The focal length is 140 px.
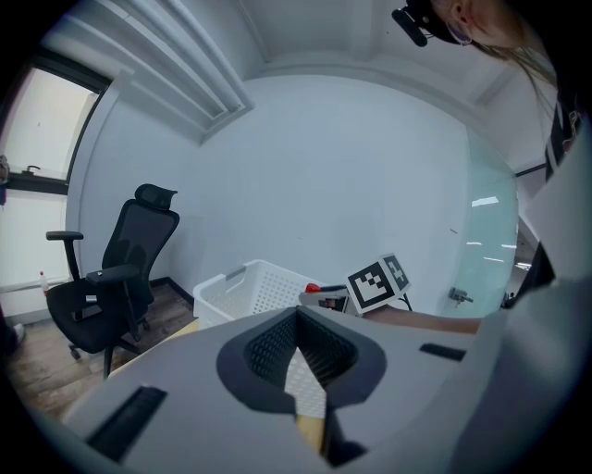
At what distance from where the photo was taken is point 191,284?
1126mm

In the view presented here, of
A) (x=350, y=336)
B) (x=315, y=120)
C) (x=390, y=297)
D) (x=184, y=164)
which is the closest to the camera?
(x=350, y=336)

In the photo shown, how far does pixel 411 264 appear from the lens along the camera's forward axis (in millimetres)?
753

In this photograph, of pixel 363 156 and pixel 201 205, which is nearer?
pixel 363 156

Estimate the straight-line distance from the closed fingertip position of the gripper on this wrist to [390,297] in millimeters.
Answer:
125

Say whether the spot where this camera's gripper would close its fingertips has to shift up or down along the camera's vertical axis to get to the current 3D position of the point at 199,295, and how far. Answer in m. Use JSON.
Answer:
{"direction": "down", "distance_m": 0.030}

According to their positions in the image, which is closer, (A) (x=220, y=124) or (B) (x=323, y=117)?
(B) (x=323, y=117)

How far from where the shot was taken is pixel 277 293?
38.9 centimetres

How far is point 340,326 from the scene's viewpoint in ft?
0.221

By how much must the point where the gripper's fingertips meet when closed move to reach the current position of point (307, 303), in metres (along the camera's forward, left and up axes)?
(0.152, -0.016, -0.078)

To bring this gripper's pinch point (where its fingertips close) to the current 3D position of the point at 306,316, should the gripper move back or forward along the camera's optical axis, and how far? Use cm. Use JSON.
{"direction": "back", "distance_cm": 2.2}

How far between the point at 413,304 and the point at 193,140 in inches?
89.66

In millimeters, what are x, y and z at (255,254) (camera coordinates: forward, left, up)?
(971, 284, -120)

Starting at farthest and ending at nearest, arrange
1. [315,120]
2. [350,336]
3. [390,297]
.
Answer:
[315,120] → [390,297] → [350,336]

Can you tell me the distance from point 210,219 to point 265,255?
0.584 m

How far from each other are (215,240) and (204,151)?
884 millimetres

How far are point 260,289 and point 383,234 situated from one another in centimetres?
78.7

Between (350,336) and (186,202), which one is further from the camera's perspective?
(186,202)

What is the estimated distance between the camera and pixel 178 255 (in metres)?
1.155

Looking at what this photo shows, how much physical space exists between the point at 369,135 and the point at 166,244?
2.121 m

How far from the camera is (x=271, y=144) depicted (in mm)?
939

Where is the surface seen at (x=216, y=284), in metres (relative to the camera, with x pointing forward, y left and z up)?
(0.220, 0.138, -0.083)

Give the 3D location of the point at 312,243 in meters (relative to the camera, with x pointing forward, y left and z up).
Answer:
(0.887, -0.107, -0.036)

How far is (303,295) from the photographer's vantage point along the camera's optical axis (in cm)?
27.1

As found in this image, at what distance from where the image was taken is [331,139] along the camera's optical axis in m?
0.848

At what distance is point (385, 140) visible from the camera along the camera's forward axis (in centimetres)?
76.8

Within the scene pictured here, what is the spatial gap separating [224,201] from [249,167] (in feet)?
1.097
